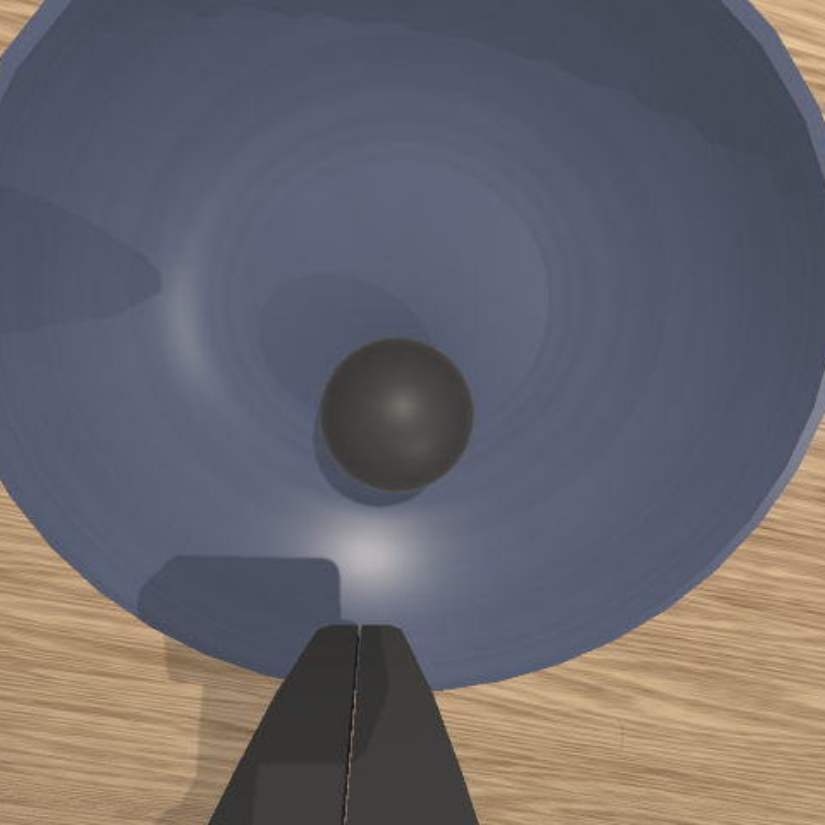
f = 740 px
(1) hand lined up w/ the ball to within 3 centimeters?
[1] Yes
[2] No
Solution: [1] Yes
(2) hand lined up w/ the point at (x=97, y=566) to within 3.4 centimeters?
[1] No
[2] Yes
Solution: [1] No
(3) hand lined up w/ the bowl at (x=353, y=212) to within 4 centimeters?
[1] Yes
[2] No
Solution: [2] No
